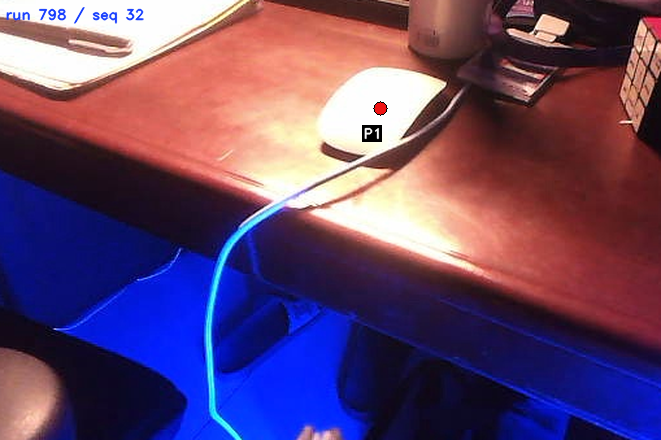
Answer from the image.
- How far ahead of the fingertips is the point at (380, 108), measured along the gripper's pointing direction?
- Close to 28.7 centimeters.
